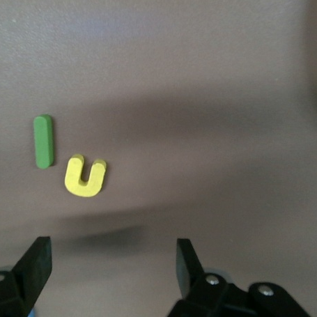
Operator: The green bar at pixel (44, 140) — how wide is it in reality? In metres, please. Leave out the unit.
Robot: 0.011
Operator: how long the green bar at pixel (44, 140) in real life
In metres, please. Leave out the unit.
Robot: 0.034
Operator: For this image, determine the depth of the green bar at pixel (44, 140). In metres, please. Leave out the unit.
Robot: 0.163
